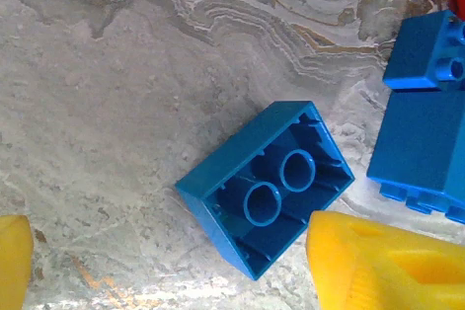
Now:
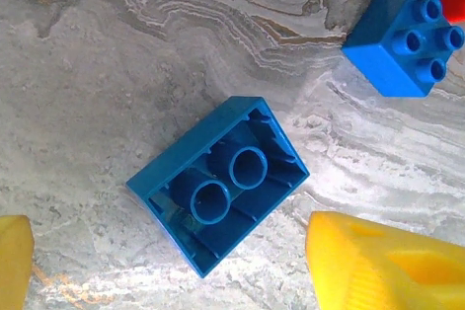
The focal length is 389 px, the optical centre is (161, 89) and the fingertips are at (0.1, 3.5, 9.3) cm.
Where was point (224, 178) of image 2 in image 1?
[274, 180]
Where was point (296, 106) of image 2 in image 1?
[332, 113]
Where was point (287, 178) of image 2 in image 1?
[333, 182]
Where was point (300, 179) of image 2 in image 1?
[346, 183]
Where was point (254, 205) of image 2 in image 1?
[301, 209]
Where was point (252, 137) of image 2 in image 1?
[294, 142]
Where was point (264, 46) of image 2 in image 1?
[302, 54]
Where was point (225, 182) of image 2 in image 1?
[276, 184]
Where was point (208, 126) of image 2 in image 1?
[256, 130]
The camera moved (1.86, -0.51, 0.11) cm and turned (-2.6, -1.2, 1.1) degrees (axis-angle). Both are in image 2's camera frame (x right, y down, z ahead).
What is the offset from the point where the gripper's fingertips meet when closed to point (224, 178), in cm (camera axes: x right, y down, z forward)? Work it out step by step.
Same point in image 1: (274, 180)
Lens distortion: small
Without the rotation = (274, 180) rotated by (2.6, 1.2, -1.1) degrees = (283, 160)
Shift in x = 283 − 224 = 59 px
Pixels from centre = 283 − 161 = 122 px
Depth = (focal length × move right − pixels from centre × move ahead) / shift = (389 × 1.86 − 122 × 0.11) / 59 = (723.54 − 13.42) / 59 = 710.12 / 59 = 12.0 cm
Right of the camera = (x − centre x) × depth / focal length = (224 − 161) × 12.0 / 389 = 1.9 cm
Down from the camera = (y − centre y) × depth / focal length = (178 − 89) × 12.0 / 389 = 2.7 cm
Offset = (right, down, depth) − fingertips = (1.9, 2.7, 12.0) − (0.1, 3.5, 9.3) = (1.8, -0.8, 2.7) cm
Between the fingers? no
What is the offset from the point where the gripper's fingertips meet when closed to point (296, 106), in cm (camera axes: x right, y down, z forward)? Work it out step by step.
Same point in image 1: (332, 113)
Lens distortion: small
Without the rotation = (332, 113) rotated by (2.6, 1.2, -1.1) degrees = (342, 92)
Shift in x = 342 − 296 = 46 px
Pixels from centre = 342 − 161 = 181 px
Depth = (focal length × move right − pixels from centre × move ahead) / shift = (389 × 1.86 − 181 × 0.11) / 46 = (723.54 − 19.91) / 46 = 703.63 / 46 = 15.3 cm
Right of the camera = (x − centre x) × depth / focal length = (296 − 161) × 15.3 / 389 = 5.3 cm
Down from the camera = (y − centre y) × depth / focal length = (106 − 89) × 15.3 / 389 = 0.7 cm
Offset = (right, down, depth) − fingertips = (5.3, 0.7, 15.3) − (0.1, 3.5, 9.3) = (5.2, -2.8, 6.0) cm
Between the fingers? no
